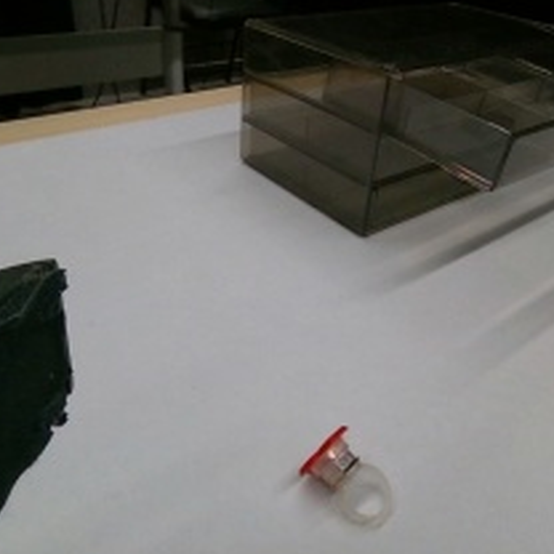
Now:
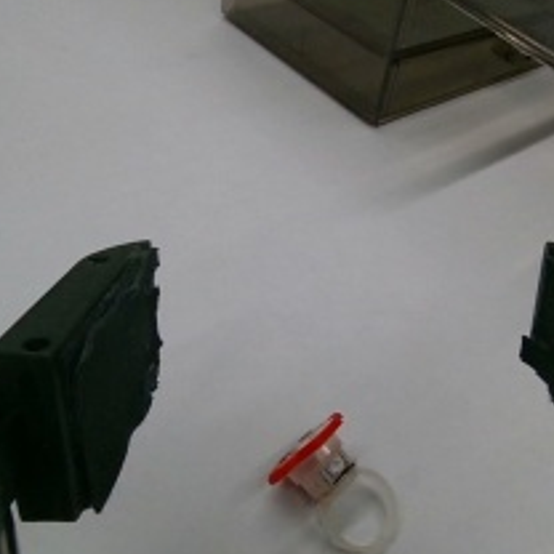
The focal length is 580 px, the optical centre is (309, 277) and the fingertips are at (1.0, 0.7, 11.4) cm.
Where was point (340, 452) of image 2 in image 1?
[347, 451]
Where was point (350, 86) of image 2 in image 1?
[343, 208]
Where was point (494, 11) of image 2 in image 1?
[439, 151]
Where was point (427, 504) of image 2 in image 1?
[415, 491]
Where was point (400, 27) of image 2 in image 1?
[376, 164]
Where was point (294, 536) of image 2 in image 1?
[319, 513]
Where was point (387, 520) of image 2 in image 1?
[386, 501]
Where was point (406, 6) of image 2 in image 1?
[378, 149]
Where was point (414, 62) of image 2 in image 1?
[388, 188]
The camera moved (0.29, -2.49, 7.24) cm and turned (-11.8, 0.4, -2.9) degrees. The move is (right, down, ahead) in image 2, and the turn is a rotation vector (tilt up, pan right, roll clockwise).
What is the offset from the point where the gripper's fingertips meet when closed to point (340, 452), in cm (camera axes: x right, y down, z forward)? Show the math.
Match in image 1: (347, 451)
Lens distortion: small
Without the rotation = (347, 451) rotated by (11.8, -0.4, 2.9) degrees = (336, 328)
Disparity in y = 328 - 452 = -124 px
Pixels from centre = 328 - 277 = 51 px
Depth = (focal length * move down - pixels from centre * move ahead) / disparity = (580 * (-2.49) - 51 * 7.24) / (-124) = (-1444.2 - 369.24) / (-124) = -1813.44 / (-124) = 14.6 cm
Right of the camera = (x - centre x) * depth / focal length = (340 - 309) * 14.6 / 580 = 0.8 cm
Down from the camera = (y - centre y) * depth / focal length = (452 - 277) * 14.6 / 580 = 4.4 cm
Offset = (right, down, depth) - fingertips = (0.8, 4.4, 14.6) - (1.0, 0.7, 11.4) = (-0.2, 3.7, 3.2) cm
Would the fingertips close on that exact spot? no
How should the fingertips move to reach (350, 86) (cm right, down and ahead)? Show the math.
Match in image 1: (343, 208)
Lens distortion: small
Without the rotation = (343, 208) rotated by (11.8, -0.4, 2.9) degrees = (347, 84)
Disparity in x = 347 - 350 = -3 px, too small to triangulate
Estimated depth: about 28.0 cm
Right of the camera = (x - centre x) * depth / focal length = (350 - 309) * 28.0 / 580 = 2.0 cm
Down from the camera = (y - centre y) * depth / focal length = (86 - 277) * 28.0 / 580 = -9.2 cm
Offset = (right, down, depth) - fingertips = (2.0, -9.2, 28.0) - (1.0, 0.7, 11.4) = (1.0, -9.9, 16.6) cm
Would the fingertips close on that exact spot? no
